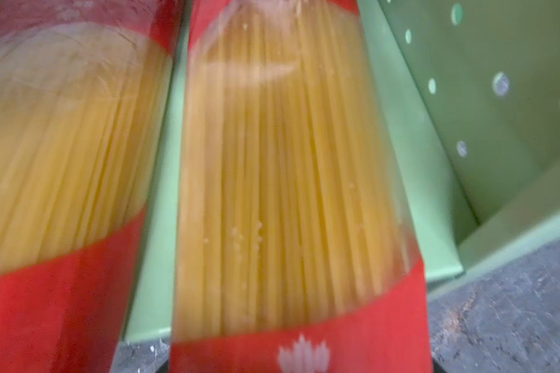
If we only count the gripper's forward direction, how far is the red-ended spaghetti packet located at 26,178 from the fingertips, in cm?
3.0 cm.
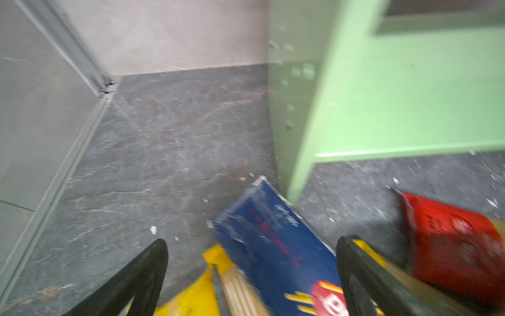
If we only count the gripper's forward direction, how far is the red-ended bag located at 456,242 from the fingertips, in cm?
5.7 cm.
